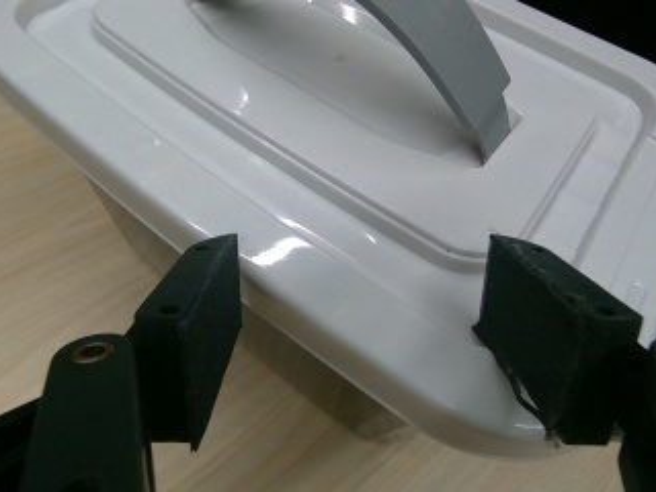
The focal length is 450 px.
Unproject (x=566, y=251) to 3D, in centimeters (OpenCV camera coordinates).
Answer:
(7.7, 0.2, 14.3)

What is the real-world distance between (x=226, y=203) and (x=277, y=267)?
0.092ft

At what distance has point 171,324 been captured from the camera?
0.067m

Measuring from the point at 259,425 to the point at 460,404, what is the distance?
144 millimetres

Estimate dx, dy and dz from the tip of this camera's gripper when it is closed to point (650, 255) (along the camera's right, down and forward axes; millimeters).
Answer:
(90, -5, 22)

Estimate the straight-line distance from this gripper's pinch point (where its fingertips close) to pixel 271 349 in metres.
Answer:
0.129

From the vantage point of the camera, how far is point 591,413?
7.3cm

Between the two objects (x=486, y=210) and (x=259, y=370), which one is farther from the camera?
(x=259, y=370)

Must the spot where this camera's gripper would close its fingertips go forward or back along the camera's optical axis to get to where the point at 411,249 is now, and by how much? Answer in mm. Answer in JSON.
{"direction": "forward", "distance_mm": 22}

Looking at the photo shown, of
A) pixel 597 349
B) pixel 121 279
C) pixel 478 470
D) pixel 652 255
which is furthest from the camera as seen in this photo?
pixel 121 279

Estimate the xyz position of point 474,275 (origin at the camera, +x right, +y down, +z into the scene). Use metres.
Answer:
(0.043, 0.009, 0.132)

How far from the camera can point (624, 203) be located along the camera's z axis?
0.156m

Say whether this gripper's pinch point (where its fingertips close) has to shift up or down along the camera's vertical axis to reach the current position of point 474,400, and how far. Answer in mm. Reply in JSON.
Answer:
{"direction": "down", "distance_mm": 24}

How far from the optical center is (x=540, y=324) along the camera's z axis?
0.261ft

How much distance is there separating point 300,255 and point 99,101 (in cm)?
9.6

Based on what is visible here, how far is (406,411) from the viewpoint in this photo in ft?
0.309

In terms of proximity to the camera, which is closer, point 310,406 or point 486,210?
point 486,210

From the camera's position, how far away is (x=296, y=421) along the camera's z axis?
0.696 feet

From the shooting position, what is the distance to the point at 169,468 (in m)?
0.196

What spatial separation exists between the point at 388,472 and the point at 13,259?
9.02 inches

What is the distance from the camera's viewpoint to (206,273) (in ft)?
0.265

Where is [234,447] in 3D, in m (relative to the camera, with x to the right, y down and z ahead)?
(-0.043, 0.093, 0.204)

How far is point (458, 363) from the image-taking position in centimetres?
9.5

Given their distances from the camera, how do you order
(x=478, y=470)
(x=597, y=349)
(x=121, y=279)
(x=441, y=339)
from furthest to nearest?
(x=121, y=279)
(x=478, y=470)
(x=441, y=339)
(x=597, y=349)

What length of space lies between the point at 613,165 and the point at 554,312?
0.130 metres

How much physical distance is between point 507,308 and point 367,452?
146mm

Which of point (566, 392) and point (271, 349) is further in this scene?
point (271, 349)
